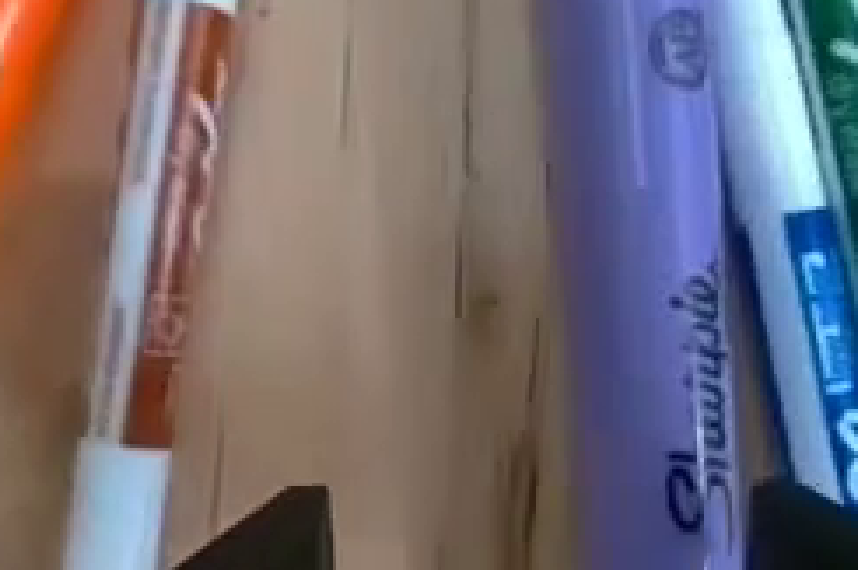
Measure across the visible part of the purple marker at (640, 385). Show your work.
True size ≈ 1.6 cm
Opposite edges: (572, 390), (729, 379)
Size in pixels = √((729 - 572)² + (390 - 379)²) = 157 px
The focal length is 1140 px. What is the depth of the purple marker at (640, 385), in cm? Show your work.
Distance = focal length · true size / size in pixels = 1140 · 1.6 / 157 = 11.6 cm
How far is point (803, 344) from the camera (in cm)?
12.0
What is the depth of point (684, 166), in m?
0.115
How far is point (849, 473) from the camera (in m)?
0.119
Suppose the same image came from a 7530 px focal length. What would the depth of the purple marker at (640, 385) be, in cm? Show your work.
Distance = focal length · true size / size in pixels = 7530 · 1.6 / 157 = 76.7 cm
